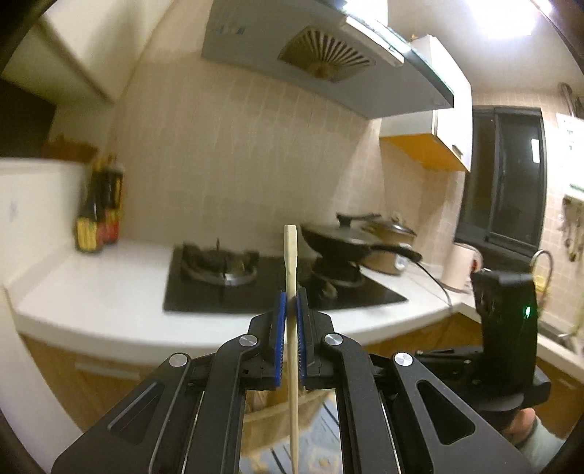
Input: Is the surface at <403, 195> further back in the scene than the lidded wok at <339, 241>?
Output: yes
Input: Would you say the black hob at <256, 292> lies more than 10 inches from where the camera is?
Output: yes
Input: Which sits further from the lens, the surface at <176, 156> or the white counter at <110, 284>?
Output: the surface at <176, 156>
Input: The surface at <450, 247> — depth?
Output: 38.7 inches
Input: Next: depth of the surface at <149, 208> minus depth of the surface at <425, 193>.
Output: -24.4 inches
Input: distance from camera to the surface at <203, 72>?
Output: 25.6 inches
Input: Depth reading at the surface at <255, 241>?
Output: 37.1 inches
